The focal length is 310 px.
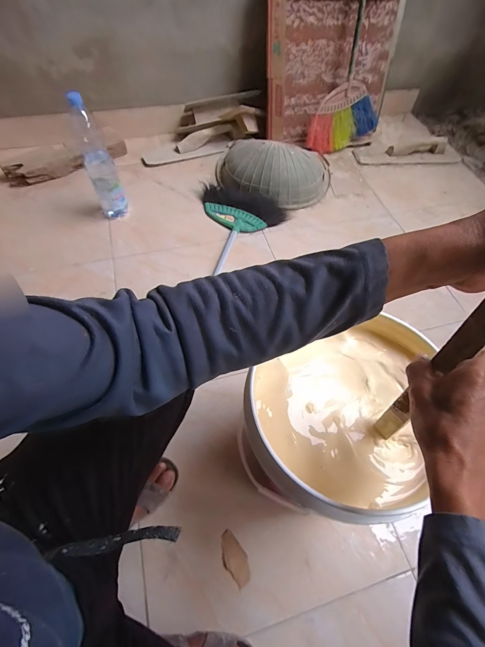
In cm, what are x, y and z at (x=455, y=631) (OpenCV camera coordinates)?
(14.4, 20.8, 17.7)

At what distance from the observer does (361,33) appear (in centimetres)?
129.2

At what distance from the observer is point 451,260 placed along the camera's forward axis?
220 millimetres

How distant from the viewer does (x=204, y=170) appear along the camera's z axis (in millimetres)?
1267

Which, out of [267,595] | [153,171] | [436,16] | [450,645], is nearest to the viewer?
[450,645]

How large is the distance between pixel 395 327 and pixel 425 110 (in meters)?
1.83

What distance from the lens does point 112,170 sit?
3.287 feet

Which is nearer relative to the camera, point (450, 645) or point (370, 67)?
point (450, 645)

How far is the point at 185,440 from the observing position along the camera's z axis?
2.236 feet

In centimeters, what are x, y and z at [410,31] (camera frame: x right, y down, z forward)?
(72.4, -122.4, 142.8)

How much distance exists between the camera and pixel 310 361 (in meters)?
0.48

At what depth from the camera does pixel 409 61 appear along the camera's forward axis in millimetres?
1538

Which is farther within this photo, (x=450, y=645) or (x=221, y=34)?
(x=221, y=34)

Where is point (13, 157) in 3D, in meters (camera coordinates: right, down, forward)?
(-0.896, -0.634, 1.338)

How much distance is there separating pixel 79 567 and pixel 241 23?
171.1 cm

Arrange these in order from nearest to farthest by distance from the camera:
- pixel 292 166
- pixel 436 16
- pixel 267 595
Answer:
pixel 267 595, pixel 292 166, pixel 436 16

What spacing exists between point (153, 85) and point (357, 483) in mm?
1663

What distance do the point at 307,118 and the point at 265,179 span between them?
463 mm

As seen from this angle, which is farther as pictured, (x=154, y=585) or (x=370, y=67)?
(x=370, y=67)

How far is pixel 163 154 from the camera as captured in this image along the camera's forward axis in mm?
1392

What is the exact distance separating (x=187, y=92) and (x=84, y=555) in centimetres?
169.6

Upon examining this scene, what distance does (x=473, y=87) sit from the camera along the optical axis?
1.62m

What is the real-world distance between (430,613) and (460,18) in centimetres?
218.3
